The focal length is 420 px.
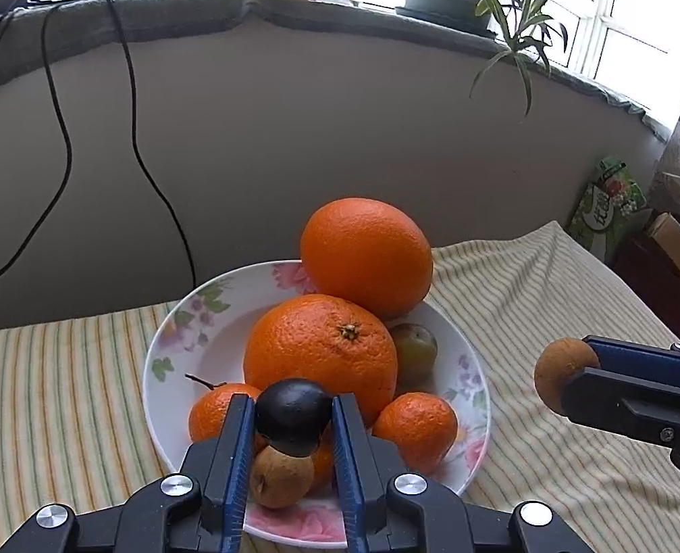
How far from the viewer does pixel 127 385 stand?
0.669 ft

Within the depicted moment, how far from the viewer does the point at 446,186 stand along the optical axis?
0.553 meters

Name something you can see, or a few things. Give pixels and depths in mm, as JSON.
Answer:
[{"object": "glossy dark plum", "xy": [293, 407], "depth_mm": 112}, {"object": "heaped shallow floral porcelain plate", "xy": [167, 350], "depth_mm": 195}]

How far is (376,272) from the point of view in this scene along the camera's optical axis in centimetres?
21.1

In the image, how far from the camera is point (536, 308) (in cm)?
33.5

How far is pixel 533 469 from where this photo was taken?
20.9 centimetres

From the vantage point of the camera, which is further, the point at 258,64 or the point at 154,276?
the point at 154,276

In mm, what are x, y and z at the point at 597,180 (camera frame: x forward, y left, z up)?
(727, -537, 202)

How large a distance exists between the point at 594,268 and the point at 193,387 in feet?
1.386

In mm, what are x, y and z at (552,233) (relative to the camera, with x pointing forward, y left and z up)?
(430, -243, 51)

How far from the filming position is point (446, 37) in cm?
40.5

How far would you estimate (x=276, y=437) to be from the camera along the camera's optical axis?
0.112 metres

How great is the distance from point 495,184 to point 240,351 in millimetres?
517

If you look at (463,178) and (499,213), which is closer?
(463,178)

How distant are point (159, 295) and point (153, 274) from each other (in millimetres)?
30

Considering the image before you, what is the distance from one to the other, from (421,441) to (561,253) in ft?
1.126

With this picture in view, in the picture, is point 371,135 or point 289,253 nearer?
point 371,135

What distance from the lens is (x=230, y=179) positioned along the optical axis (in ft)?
1.283
